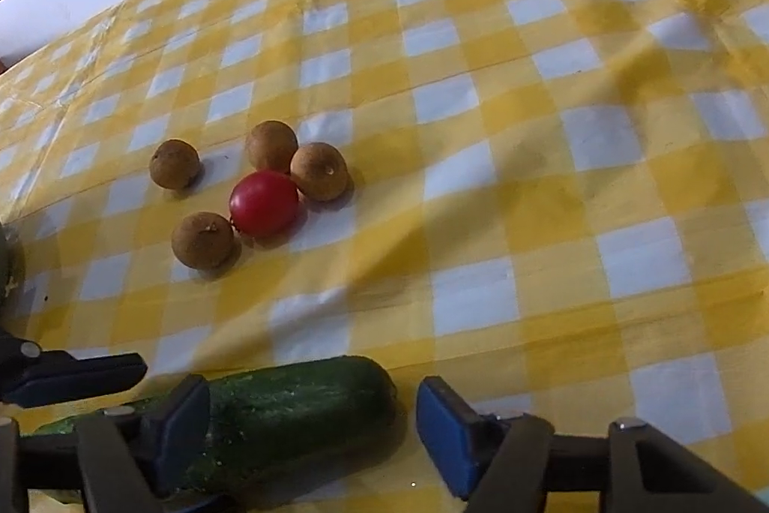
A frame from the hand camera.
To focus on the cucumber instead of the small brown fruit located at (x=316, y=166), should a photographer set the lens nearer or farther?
nearer
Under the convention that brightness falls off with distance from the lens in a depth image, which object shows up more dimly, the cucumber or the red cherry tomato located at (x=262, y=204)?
the red cherry tomato
